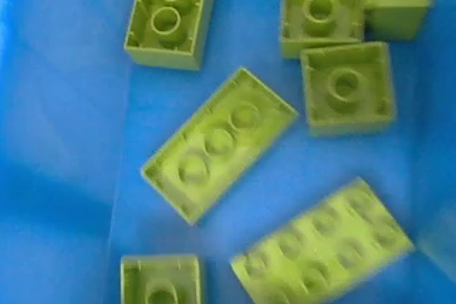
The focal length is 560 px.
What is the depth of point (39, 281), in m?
0.192
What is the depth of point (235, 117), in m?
0.238
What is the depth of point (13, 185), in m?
0.172
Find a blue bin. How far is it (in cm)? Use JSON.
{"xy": [47, 29], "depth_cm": 18.7}
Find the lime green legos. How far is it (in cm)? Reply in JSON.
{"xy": [218, 145], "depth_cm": 23.7}
